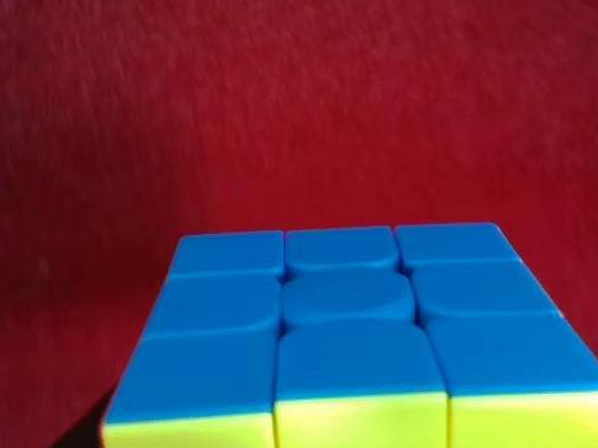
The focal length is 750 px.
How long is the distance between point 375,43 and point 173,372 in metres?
0.153

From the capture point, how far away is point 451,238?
11.3cm

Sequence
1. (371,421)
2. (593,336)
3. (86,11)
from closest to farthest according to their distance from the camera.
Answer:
1. (371,421)
2. (86,11)
3. (593,336)

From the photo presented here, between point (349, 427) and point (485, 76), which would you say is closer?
point (349, 427)

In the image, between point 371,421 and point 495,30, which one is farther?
point 495,30

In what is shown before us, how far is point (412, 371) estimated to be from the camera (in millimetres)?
77

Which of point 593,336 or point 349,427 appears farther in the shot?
point 593,336

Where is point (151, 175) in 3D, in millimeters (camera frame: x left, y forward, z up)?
(42, 214, 14)

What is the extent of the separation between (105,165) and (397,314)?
0.463 feet

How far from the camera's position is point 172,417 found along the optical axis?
0.073 m

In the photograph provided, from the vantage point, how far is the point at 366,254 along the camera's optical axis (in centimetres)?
10.7

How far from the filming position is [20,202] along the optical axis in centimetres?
21.2

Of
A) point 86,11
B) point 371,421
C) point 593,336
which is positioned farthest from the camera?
point 593,336

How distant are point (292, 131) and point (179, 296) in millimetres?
124

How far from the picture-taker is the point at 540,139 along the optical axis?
0.224 meters

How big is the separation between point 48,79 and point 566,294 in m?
0.165

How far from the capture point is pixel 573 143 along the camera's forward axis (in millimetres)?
225

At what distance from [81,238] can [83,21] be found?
59 millimetres

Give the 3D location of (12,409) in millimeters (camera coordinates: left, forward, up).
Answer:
(83, 223, -54)

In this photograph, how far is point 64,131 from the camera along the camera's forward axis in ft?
0.689

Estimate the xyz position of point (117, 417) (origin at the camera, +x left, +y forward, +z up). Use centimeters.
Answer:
(1.8, 7.4, -1.9)

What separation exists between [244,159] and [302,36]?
0.038m

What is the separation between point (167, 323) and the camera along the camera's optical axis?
9.1 cm
